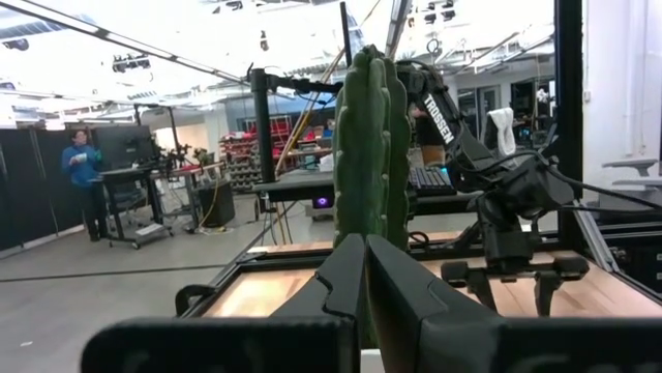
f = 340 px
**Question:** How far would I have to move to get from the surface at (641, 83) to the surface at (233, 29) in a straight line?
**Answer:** Roughly 472.8 centimetres

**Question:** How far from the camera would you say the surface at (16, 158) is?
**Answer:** Roughly 434.0 centimetres

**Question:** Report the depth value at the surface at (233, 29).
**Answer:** Roughly 467.2 centimetres

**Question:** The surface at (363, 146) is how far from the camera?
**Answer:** Roughly 25.8 centimetres

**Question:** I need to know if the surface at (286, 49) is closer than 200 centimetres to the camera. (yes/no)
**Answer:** No

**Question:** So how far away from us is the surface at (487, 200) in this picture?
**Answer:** Roughly 49.5 centimetres

